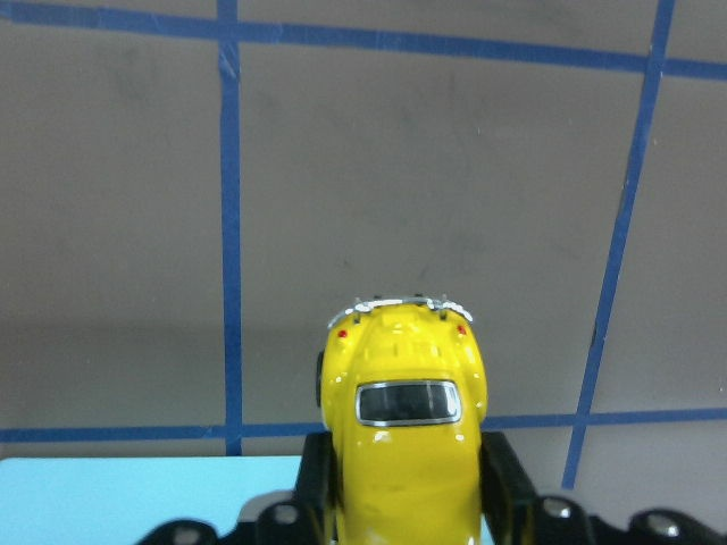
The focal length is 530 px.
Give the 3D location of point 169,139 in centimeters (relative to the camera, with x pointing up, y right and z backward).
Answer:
(7.0, -10.7, -28.1)

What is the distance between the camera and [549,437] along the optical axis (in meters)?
0.37

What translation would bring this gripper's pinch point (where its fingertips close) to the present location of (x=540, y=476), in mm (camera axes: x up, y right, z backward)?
(-91, 113, -222)

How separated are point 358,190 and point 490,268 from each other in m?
0.10

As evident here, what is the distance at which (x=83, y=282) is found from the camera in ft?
0.97

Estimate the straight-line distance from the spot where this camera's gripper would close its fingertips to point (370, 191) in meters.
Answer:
0.18

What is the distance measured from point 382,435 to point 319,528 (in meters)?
0.03

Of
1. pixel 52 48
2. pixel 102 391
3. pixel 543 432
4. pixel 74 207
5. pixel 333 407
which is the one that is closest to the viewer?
pixel 333 407

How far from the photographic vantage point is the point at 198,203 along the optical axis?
0.29 metres

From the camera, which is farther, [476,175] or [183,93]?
[476,175]

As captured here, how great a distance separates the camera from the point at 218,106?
27.9 cm

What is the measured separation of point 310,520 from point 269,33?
0.24 meters

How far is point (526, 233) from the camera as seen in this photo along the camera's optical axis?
0.32 metres

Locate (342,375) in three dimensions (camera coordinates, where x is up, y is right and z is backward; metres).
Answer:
(-0.029, -0.008, -0.142)

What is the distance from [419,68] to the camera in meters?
0.29

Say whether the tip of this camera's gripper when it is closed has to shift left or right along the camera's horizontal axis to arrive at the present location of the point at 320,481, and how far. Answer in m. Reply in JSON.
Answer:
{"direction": "left", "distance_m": 0.023}

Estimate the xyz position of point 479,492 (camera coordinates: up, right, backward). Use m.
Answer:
(-0.058, 0.029, -0.137)

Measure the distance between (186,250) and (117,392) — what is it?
10.1 centimetres

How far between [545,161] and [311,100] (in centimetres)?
14.2

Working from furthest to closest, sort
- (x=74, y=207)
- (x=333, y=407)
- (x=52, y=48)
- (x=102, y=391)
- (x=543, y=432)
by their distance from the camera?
(x=543, y=432) → (x=102, y=391) → (x=74, y=207) → (x=52, y=48) → (x=333, y=407)

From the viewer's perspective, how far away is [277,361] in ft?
1.07

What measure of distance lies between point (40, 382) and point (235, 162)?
0.18 metres

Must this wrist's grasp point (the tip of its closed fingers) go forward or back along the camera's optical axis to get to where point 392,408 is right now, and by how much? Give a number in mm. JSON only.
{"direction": "back", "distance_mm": 28}

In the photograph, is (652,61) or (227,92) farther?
(652,61)

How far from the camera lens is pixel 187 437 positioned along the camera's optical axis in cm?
33.4

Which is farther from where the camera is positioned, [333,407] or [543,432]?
[543,432]

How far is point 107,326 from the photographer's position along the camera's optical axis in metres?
0.31
